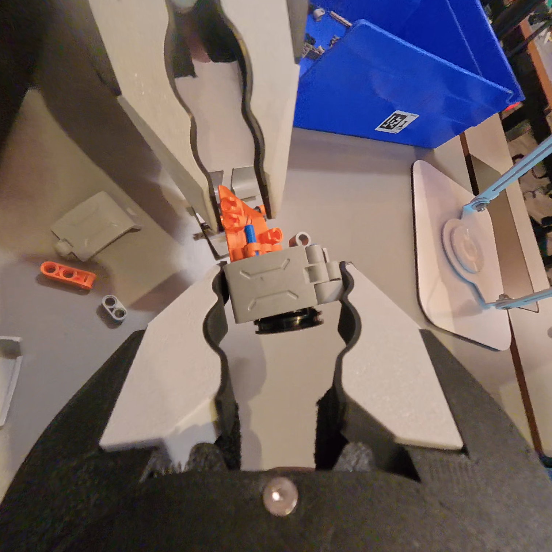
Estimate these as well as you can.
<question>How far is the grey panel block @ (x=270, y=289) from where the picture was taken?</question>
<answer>113 mm</answer>
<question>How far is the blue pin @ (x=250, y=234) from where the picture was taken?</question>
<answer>134 mm</answer>
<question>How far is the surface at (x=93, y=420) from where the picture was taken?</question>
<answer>64 mm</answer>
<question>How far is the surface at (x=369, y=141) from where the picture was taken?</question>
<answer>351 mm</answer>
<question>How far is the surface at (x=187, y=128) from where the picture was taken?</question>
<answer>124 mm</answer>
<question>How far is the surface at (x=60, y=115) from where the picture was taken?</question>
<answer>191 mm</answer>
